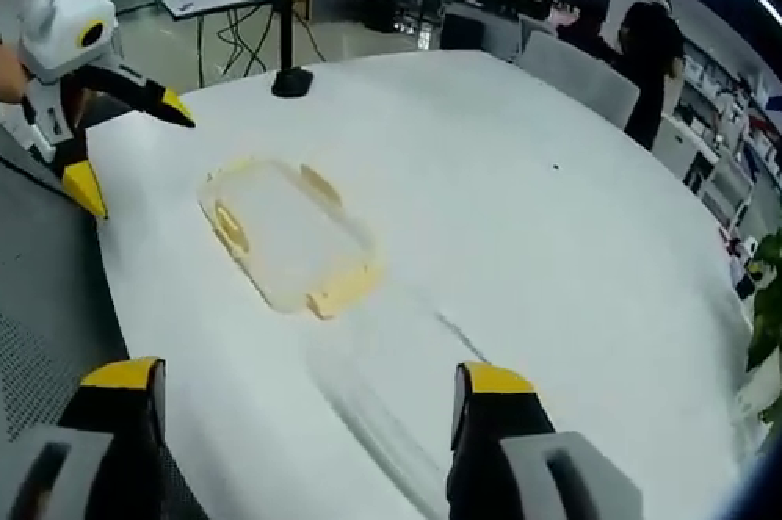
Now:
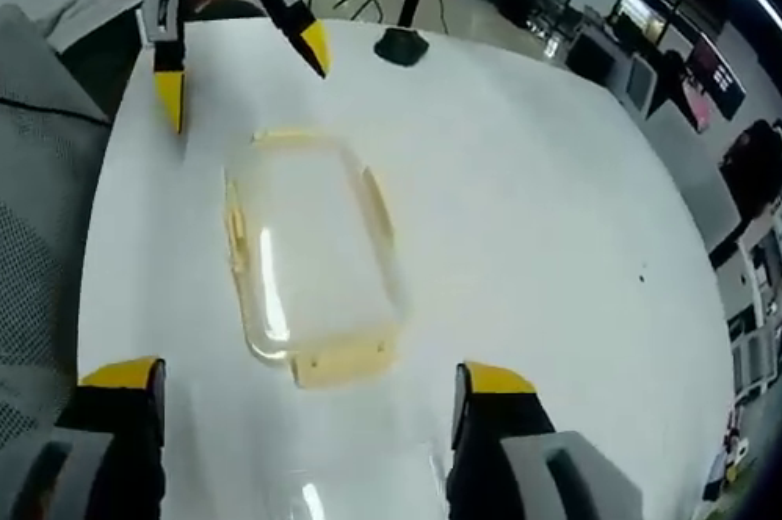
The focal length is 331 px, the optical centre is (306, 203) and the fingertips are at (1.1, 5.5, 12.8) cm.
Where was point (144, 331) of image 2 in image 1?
[184, 326]
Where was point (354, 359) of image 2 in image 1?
[353, 281]
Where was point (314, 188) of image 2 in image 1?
[269, 193]
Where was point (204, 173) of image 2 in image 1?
[182, 213]
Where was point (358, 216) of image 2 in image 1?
[308, 198]
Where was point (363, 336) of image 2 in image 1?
[350, 265]
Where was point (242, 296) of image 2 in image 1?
[249, 272]
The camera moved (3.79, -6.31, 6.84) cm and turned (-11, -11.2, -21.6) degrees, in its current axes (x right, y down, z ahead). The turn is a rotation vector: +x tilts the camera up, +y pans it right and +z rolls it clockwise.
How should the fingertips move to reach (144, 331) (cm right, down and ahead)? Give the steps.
Match in image 1: (184, 326)
Lens distortion: too large to triangulate
Estimated depth: about 18.0 cm
Right of the camera: about -10.2 cm
Down from the camera: about 8.1 cm
From the fingertips = (right, down, depth) - fingertips = (-10.2, 8.1, 18.0) - (1.1, 5.5, 12.8) = (-11.3, 2.6, 5.2) cm
Between the fingers? no
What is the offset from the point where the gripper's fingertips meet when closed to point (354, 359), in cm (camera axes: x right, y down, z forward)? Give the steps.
Match in image 1: (353, 281)
Lens distortion: too large to triangulate
Estimated depth: about 18.8 cm
Right of the camera: about 3.0 cm
Down from the camera: about 9.7 cm
From the fingertips = (right, down, depth) - fingertips = (3.0, 9.7, 18.8) - (1.1, 5.5, 12.8) = (1.9, 4.2, 6.0) cm
Between the fingers? no
